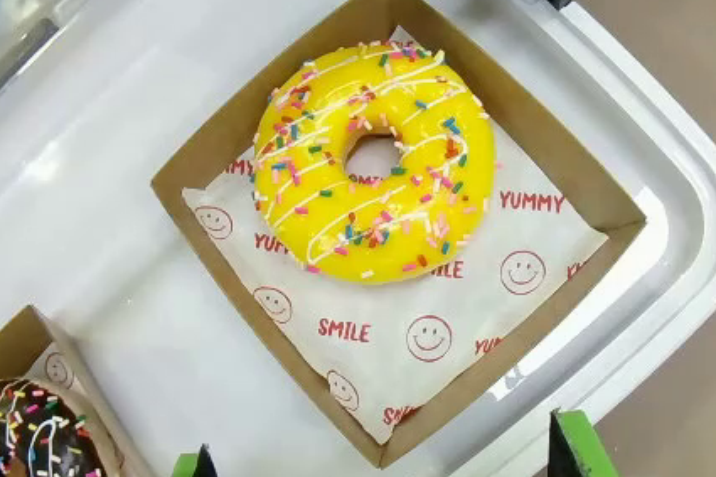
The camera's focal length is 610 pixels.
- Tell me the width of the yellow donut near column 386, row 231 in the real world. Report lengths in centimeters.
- 8.8cm
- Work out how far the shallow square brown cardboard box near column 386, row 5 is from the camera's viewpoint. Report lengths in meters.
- 0.241m
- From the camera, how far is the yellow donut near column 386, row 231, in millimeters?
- 211mm
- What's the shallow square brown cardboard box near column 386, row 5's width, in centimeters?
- 13.4cm
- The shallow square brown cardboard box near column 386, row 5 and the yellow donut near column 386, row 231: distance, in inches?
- 3.9in
